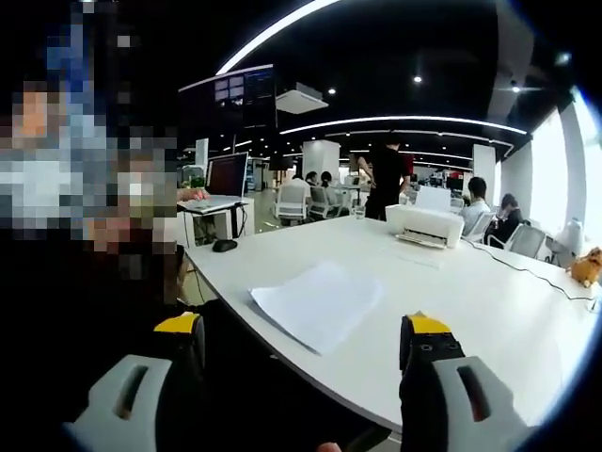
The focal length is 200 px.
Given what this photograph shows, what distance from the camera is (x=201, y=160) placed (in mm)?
3170

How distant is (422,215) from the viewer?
836 mm

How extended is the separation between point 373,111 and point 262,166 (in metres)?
3.16

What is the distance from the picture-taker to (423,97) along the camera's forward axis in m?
2.57

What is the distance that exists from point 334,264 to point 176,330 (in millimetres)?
570

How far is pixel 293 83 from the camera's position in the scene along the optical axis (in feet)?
8.54

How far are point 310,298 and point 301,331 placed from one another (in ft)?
0.37

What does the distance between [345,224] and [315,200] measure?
2.24m

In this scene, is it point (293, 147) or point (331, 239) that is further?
point (293, 147)

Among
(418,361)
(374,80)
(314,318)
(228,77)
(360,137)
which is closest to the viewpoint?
(418,361)

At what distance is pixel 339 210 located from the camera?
3.38 meters

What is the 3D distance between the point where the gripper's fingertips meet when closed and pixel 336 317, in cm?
26.8

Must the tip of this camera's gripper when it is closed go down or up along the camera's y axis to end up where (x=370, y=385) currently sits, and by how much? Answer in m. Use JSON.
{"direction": "down", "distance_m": 0.163}

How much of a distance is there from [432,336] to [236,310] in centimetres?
37.4

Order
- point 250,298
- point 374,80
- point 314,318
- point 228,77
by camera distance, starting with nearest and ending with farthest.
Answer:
point 314,318 < point 250,298 < point 228,77 < point 374,80

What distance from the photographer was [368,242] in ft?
2.73

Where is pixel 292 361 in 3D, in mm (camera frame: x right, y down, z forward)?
(-15, 201, 255)

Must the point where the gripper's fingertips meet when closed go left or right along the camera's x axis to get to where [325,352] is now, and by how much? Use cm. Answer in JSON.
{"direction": "right", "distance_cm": 2.7}

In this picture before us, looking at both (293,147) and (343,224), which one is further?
(293,147)

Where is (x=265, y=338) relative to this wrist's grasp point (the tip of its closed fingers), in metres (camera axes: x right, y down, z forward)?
(-0.073, 0.133, 0.173)

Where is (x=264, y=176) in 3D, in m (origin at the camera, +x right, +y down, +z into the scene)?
(-0.988, -1.410, 5.113)

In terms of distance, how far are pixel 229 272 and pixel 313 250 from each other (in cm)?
32.8

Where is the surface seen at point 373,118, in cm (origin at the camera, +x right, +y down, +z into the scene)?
(162.4, -250.3, 374.9)

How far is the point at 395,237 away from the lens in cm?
91.6

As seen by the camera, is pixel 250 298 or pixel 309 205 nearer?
pixel 250 298

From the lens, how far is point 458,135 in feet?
11.15

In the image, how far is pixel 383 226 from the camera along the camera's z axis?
1.13 metres
